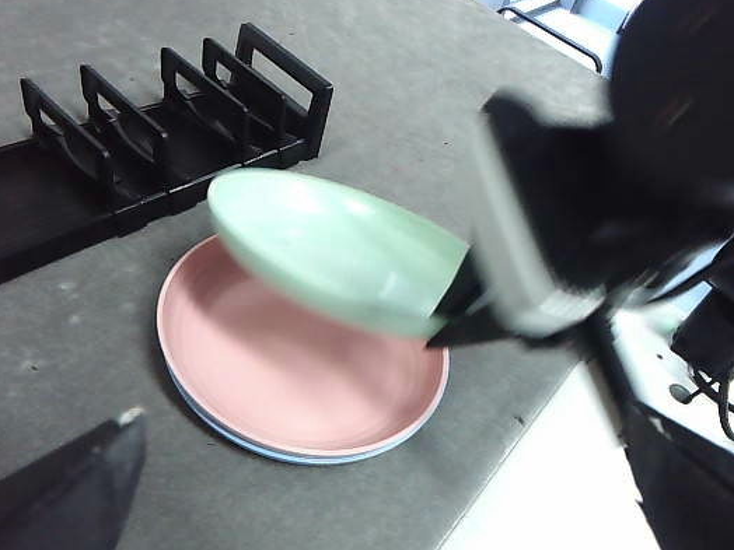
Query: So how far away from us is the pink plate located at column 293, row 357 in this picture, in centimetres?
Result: 45.2 centimetres
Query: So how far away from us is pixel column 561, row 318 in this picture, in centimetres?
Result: 21.9 centimetres
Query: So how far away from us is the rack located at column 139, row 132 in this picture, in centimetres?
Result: 54.6 centimetres
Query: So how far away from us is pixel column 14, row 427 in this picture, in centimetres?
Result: 38.0 centimetres
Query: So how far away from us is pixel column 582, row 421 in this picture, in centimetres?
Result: 49.1 centimetres
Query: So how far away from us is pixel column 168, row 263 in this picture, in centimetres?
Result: 49.5 centimetres
